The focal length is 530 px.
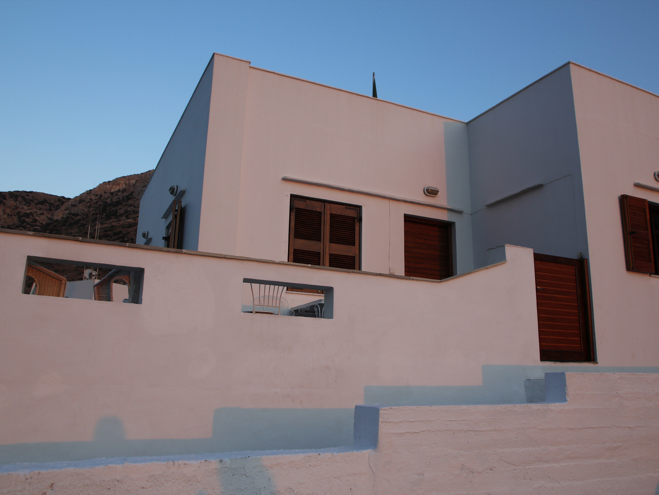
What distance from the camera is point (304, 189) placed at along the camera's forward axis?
8.22 metres

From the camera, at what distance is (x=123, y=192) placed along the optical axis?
29.0 m

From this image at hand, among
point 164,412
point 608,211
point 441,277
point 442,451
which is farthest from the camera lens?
point 441,277

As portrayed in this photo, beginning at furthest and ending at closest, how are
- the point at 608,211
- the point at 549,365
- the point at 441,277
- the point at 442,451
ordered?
the point at 441,277 > the point at 608,211 > the point at 549,365 > the point at 442,451

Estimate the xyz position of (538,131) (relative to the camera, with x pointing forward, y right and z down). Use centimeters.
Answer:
(832, 329, -182)

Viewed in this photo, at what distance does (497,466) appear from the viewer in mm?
3911

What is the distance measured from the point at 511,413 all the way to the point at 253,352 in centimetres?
223

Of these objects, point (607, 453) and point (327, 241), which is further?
point (327, 241)

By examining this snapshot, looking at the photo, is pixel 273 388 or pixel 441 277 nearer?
pixel 273 388

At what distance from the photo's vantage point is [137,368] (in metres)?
4.38

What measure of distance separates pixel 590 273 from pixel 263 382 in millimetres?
4865

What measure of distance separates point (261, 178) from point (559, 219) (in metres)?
4.41

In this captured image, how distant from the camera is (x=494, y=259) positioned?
259 inches

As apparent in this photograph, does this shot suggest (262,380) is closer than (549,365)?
Yes

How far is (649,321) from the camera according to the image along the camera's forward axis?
7.57 metres

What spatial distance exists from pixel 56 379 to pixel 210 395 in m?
1.19

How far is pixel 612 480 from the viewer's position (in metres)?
4.46

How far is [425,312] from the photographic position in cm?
564

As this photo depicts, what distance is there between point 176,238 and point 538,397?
5507mm

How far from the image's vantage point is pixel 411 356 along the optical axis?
5.46m

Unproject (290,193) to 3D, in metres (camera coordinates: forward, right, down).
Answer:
(8.09, -0.59, -0.82)

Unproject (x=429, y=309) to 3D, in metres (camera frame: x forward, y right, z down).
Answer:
(5.67, 1.08, 0.66)

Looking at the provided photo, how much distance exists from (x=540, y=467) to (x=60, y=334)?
12.8 ft
